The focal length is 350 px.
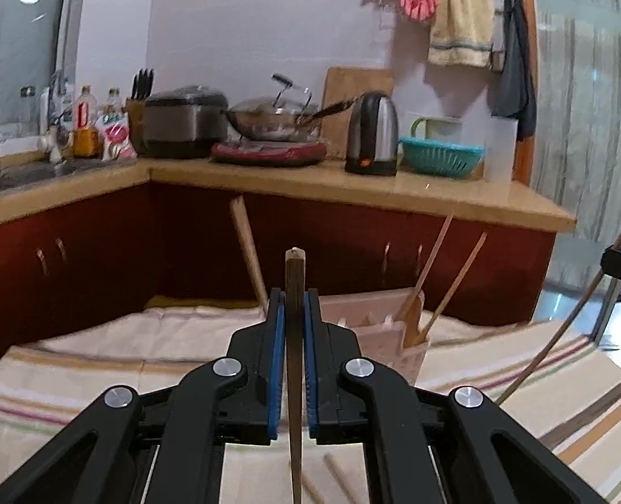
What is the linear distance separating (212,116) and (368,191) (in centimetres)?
62.8

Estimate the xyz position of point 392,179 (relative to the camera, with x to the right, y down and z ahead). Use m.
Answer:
(0.214, -0.186, 0.876)

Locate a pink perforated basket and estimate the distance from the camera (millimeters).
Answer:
[388,347], 339 millimeters

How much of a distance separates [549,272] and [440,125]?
1028mm

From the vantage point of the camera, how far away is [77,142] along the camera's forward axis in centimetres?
100.4

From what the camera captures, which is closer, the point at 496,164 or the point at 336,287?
the point at 336,287

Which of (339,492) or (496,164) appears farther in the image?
(496,164)

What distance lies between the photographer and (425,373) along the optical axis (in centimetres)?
46.1

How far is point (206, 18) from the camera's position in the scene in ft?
4.113

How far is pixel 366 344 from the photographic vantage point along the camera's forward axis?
32.7 cm

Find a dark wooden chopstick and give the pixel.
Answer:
(295, 415)

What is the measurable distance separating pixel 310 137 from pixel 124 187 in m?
0.601

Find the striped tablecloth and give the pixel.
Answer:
(69,386)

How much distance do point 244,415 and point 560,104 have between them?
5.682 feet

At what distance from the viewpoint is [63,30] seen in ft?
3.217

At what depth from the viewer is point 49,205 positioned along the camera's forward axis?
59.0 cm

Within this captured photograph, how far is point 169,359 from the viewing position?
46.7 centimetres

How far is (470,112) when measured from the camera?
43.60 inches

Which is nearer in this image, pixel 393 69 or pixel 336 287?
pixel 336 287

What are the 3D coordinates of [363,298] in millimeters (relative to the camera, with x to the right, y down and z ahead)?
(59, 52, 384)
